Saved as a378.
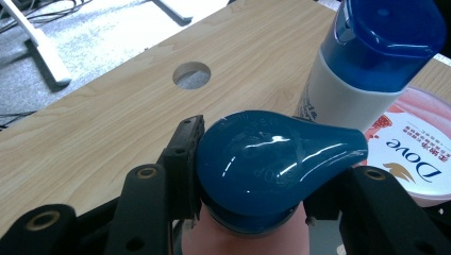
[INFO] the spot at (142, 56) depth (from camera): 32.3 cm
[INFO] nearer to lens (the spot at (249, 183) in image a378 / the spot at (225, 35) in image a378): The spot at (249, 183) in image a378
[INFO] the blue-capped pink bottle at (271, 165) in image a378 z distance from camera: 7.2 cm
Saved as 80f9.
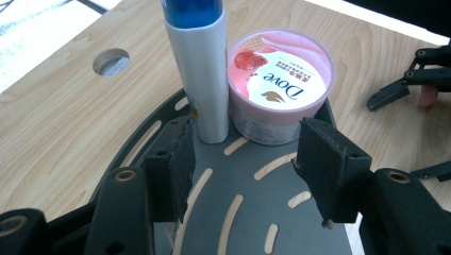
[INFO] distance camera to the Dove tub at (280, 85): 19.3 cm
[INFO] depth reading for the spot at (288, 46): 21.3 cm
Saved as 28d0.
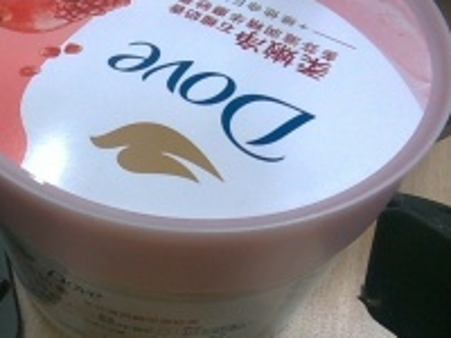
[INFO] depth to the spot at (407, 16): 8.8 cm
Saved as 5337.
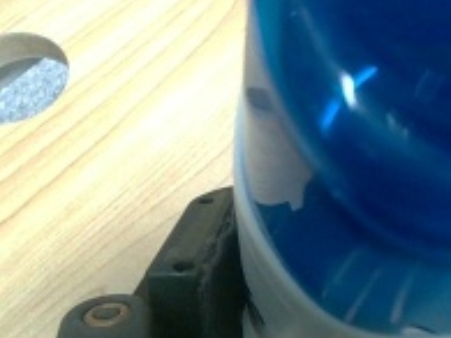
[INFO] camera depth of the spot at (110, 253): 20.2 cm
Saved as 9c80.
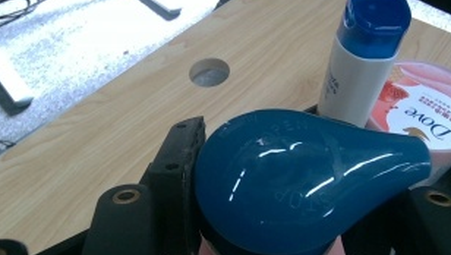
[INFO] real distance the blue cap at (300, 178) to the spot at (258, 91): 30.0 cm
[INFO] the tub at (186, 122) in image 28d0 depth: 6.9 cm
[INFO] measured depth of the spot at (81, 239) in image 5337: 20.6 cm
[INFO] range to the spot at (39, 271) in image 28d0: 7.9 cm
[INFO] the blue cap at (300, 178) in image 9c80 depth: 7.2 cm
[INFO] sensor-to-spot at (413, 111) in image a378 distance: 17.3 cm
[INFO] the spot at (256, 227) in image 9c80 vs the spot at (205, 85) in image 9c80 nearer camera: The spot at (256, 227) in image 9c80
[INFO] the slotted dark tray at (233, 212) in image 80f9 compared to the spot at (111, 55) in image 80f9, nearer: The slotted dark tray at (233, 212) in image 80f9
